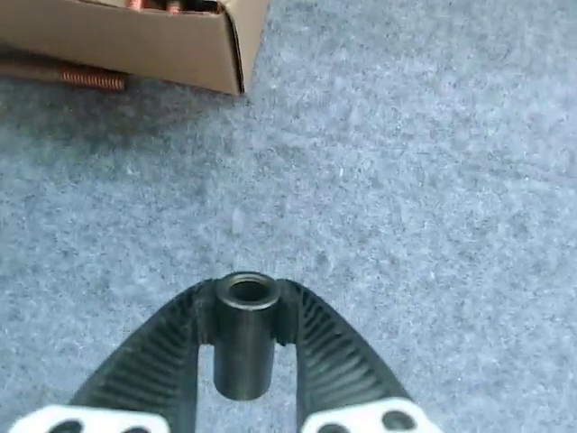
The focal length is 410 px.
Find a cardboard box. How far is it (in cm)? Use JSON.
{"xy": [207, 49], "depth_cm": 15.1}
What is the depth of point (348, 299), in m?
0.183
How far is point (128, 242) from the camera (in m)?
0.186
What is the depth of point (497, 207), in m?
0.189
